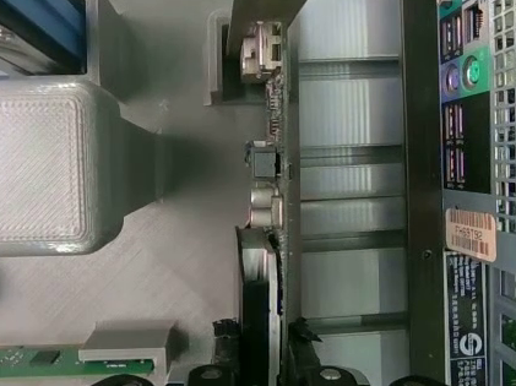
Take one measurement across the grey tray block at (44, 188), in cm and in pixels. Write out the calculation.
Actual span: about 2.8 cm
Endpoints: (39, 77), (47, 253)
Span in pixels = sqrt((47 - 39)^2 + (253 - 77)^2) = 176 px
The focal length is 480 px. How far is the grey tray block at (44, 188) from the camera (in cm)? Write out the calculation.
Distance = focal length * actual span / span in pixels = 480 * 2.8 / 176 = 7.6 cm
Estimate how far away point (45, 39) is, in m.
0.148
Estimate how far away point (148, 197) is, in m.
0.189
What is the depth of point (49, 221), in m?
0.076
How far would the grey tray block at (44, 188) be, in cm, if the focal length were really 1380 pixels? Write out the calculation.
Distance = focal length * actual span / span in pixels = 1380 * 2.8 / 176 = 22.0 cm
